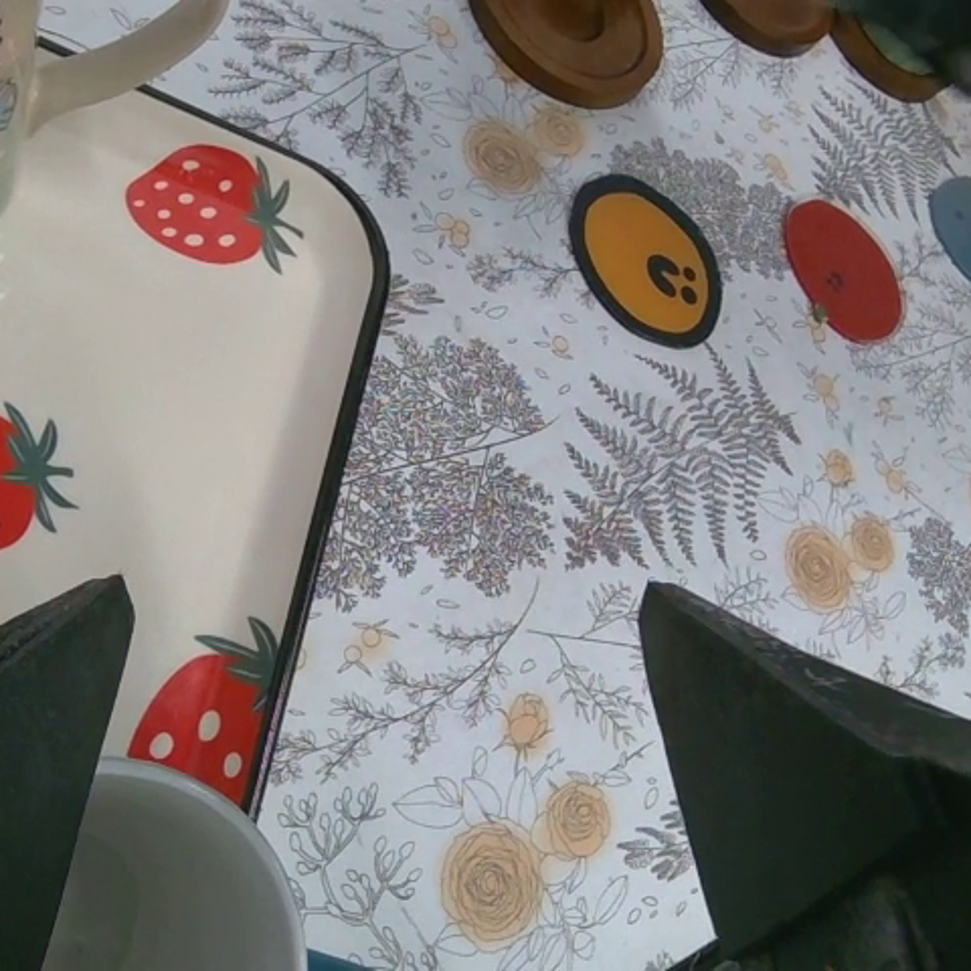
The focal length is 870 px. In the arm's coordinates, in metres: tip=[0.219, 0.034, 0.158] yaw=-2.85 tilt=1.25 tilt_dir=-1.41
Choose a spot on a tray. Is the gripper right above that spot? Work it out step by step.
Tray: at (172, 365)
Going straight down, the gripper lands at: (223, 699)
Error right in the image ≈ -0.026 m
Error up in the image ≈ 0.112 m
Image right, in the arm's axes = (cos(yaw), sin(yaw)) = (cos(-2.85), sin(-2.85)) = (-0.958, -0.287)
Image up, in the arm's axes = (-sin(yaw), cos(yaw)) = (0.287, -0.958)
Move = error right * image right + error up * image up = -0.026 * (-0.958, -0.287) + 0.112 * (0.287, -0.958) = (0.057, -0.100) m
Target = tip + move = (0.219, 0.034) + (0.057, -0.100) = (0.276, -0.066) m
Distance to move = sqrt(0.057^2 + (-0.100)^2) = 0.115 m
Lined up (within 0.02 m)? 0.115 >= 0.02, so no
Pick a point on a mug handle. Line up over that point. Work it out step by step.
Mug handle: at (83, 79)
Going straight down, the gripper lands at: (223, 699)
Error right in the image ≈ -0.065 m
Error up in the image ≈ 0.172 m
Image right, in the arm's axes = (cos(yaw), sin(yaw)) = (cos(-2.85), sin(-2.85)) = (-0.958, -0.287)
Image up, in the arm's axes = (-sin(yaw), cos(yaw)) = (0.287, -0.958)
Move = error right * image right + error up * image up = -0.065 * (-0.958, -0.287) + 0.172 * (0.287, -0.958) = (0.112, -0.146) m
Target = tip + move = (0.219, 0.034) + (0.112, -0.146) = (0.331, -0.112) m
Distance to move = sqrt(0.112^2 + (-0.146)^2) = 0.184 m
Lined up before the move (within 0.02 m)? 0.184 >= 0.02, so no
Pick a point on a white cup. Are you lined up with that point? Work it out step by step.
White cup: at (179, 905)
Going straight down, the gripper lands at: (223, 699)
Error right in the image ≈ -0.016 m
Error up in the image ≈ -0.056 m
Image right, in the arm's axes = (cos(yaw), sin(yaw)) = (cos(-2.85), sin(-2.85)) = (-0.958, -0.287)
Image up, in the arm's axes = (-sin(yaw), cos(yaw)) = (0.287, -0.958)
Move = error right * image right + error up * image up = -0.016 * (-0.958, -0.287) + (-0.056) * (0.287, -0.958) = (-0.001, 0.058) m
Target = tip + move = (0.219, 0.034) + (-0.001, 0.058) = (0.218, 0.092) m
Distance to move = sqrt((-0.001)^2 + 0.058^2) = 0.058 m
Lined up (within 0.02 m)? 0.058 >= 0.02, so no
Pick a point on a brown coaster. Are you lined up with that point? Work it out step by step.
Brown coaster: at (583, 45)
Going straight down, the gripper lands at: (223, 699)
Error right in the image ≈ 0.154 m
Error up in the image ≈ 0.322 m
Image right, in the arm's axes = (cos(yaw), sin(yaw)) = (cos(-2.85), sin(-2.85)) = (-0.958, -0.287)
Image up, in the arm's axes = (-sin(yaw), cos(yaw)) = (0.287, -0.958)
Move = error right * image right + error up * image up = 0.154 * (-0.958, -0.287) + 0.322 * (0.287, -0.958) = (-0.055, -0.353) m
Target = tip + move = (0.219, 0.034) + (-0.055, -0.353) = (0.164, -0.319) m
Distance to move = sqrt((-0.055)^2 + (-0.353)^2) = 0.357 m
Lined up (within 0.02 m)? 0.357 >= 0.02, so no
